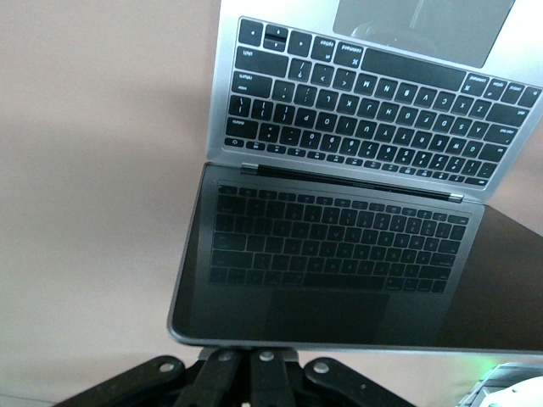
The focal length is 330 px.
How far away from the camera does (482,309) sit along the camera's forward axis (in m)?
0.178

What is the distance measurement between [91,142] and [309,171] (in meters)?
0.193

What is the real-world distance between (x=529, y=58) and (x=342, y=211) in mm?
207

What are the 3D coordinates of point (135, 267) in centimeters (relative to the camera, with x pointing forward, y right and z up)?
(35.4, -15.0, -6.5)

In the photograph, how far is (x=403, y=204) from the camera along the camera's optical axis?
0.304m

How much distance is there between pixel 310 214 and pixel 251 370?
0.501 feet

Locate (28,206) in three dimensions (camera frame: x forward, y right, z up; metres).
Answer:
(0.305, -0.230, 0.001)

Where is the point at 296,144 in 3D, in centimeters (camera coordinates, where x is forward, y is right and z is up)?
(29.4, 2.0, 5.6)

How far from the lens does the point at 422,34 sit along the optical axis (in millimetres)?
256

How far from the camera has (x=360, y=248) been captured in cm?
21.7

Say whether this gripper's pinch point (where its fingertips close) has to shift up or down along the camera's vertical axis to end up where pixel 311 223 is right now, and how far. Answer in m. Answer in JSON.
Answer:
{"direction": "up", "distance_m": 0.051}

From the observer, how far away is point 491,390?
57.7 cm

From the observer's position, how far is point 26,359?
41.3 cm

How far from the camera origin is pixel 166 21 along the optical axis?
239 millimetres

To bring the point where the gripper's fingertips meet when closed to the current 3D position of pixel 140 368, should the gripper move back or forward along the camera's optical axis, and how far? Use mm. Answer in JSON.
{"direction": "back", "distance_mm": 55}

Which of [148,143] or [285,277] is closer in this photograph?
[285,277]

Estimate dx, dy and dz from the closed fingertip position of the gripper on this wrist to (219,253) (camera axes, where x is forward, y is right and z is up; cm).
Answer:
(1.6, -2.0, 3.7)

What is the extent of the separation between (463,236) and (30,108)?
363 millimetres

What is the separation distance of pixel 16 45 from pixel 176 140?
127mm

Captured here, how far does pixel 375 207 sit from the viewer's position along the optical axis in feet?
0.934

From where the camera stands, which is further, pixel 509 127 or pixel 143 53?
pixel 509 127

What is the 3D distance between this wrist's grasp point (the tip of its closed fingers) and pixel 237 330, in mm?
33

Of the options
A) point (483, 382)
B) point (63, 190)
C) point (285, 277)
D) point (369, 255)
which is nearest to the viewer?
point (285, 277)

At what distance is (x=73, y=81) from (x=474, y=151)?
0.359 meters

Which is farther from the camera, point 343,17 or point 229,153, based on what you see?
point 229,153

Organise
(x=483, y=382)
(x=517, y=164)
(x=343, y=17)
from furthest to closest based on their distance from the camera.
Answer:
(x=483, y=382), (x=517, y=164), (x=343, y=17)

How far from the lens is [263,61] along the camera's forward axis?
255 millimetres
